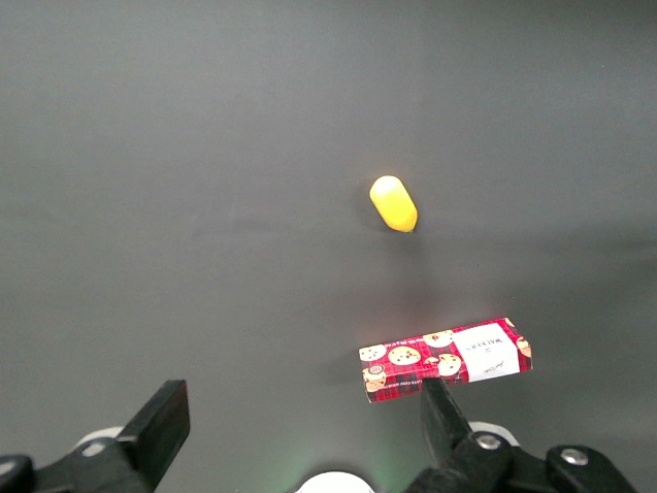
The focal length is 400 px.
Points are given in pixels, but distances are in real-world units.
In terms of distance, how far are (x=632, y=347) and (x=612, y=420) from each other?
132 mm

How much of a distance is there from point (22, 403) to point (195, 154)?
519 millimetres

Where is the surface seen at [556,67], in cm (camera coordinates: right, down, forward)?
(31.0, -24.3, 54.2)

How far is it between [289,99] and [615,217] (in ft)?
1.653

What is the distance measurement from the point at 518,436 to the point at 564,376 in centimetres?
15.0

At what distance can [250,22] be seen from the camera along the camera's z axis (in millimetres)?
529

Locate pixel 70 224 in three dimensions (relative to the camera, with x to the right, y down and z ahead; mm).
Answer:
(-386, -33, 597)

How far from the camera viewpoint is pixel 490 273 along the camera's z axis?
0.606 m

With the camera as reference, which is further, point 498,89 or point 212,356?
point 212,356

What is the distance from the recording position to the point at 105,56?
54.5cm

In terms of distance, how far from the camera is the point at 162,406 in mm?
119

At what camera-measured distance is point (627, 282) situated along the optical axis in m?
0.603

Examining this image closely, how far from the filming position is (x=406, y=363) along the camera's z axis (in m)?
0.600

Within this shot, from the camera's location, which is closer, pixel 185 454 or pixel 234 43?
pixel 234 43

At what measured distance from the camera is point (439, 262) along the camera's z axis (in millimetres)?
602

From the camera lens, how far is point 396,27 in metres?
0.530

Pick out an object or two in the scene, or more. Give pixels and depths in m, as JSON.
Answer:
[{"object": "box", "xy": [447, 358], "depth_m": 0.575}]

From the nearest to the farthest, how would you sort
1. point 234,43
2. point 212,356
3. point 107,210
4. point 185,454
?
point 234,43 → point 107,210 → point 212,356 → point 185,454
